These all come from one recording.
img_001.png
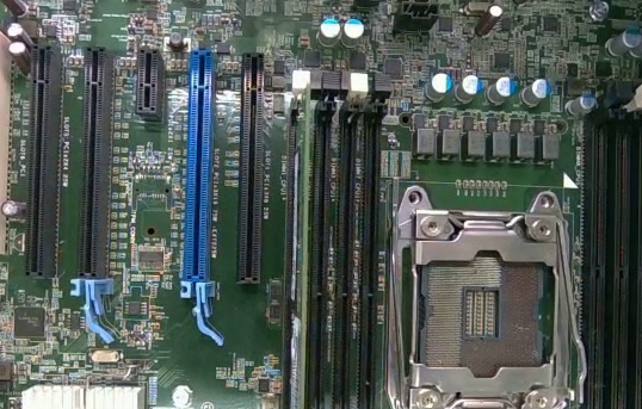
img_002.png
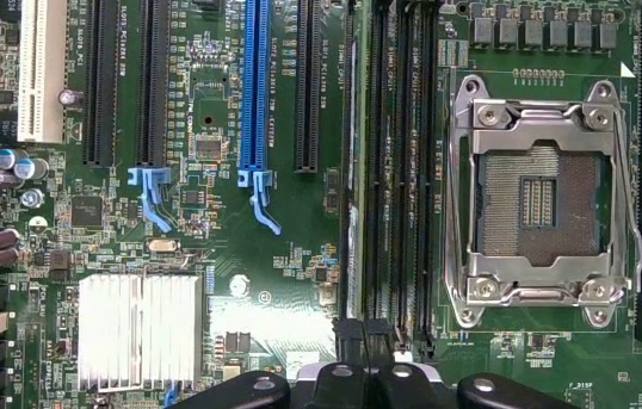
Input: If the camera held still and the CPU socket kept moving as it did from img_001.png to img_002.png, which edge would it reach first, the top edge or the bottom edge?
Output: The top edge
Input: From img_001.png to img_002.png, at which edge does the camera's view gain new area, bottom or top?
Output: Bottom
